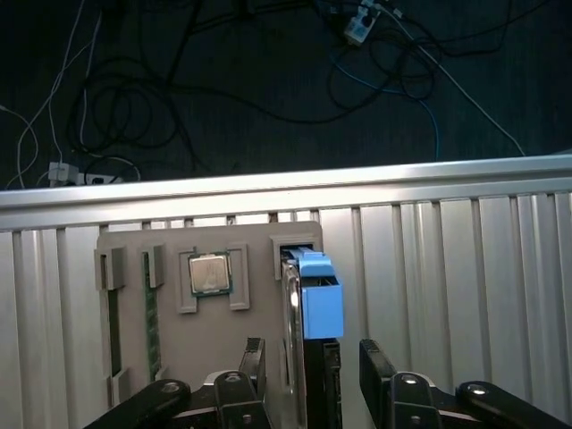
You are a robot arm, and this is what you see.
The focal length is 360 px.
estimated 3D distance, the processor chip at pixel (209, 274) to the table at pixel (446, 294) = 9 inches
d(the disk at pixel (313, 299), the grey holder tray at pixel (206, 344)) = 7 inches
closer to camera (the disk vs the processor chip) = the disk
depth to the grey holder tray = 13 inches
